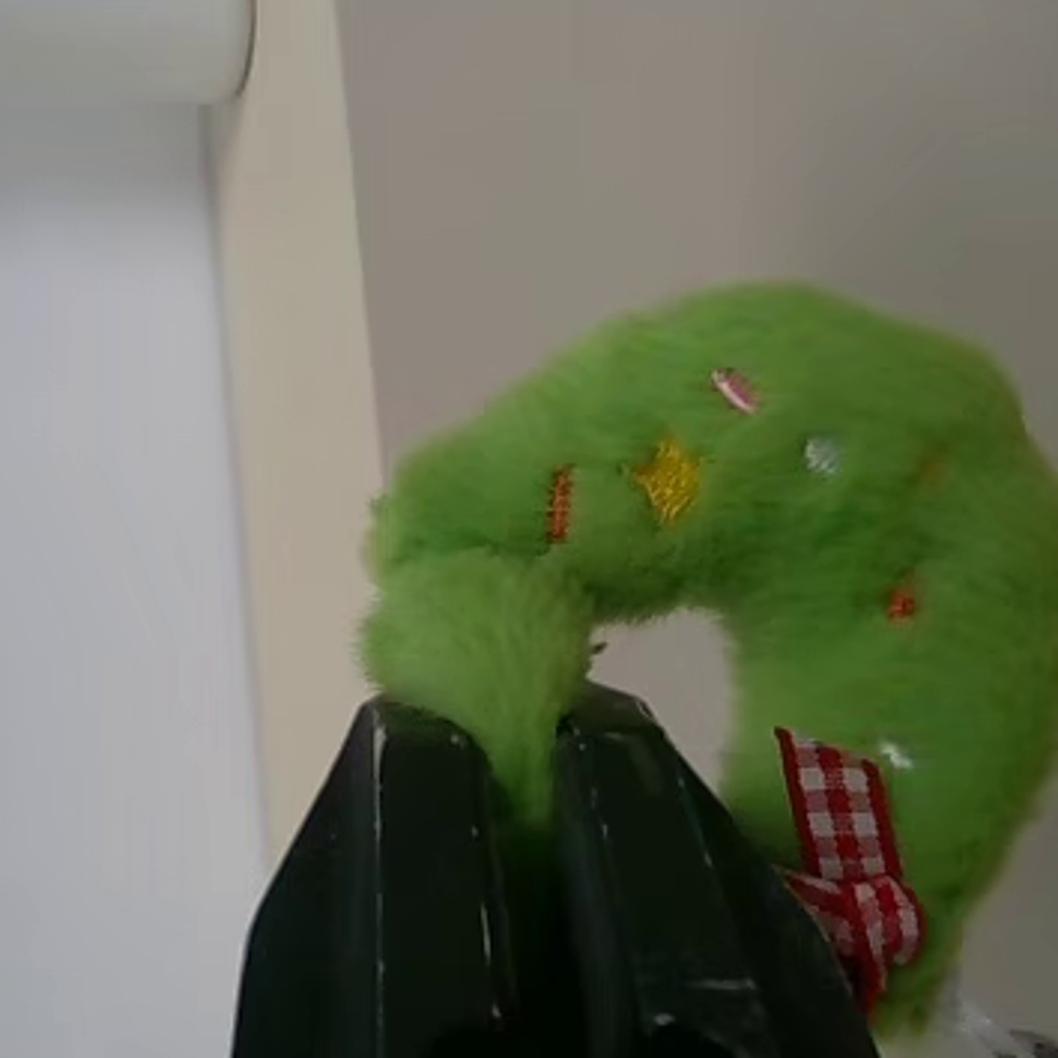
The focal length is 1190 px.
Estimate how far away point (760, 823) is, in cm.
9.6
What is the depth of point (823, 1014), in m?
0.064
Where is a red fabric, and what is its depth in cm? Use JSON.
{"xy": [850, 883], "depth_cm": 9.2}
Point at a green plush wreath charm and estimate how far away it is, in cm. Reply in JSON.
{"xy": [796, 464], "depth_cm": 9.9}
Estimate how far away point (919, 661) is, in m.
0.099
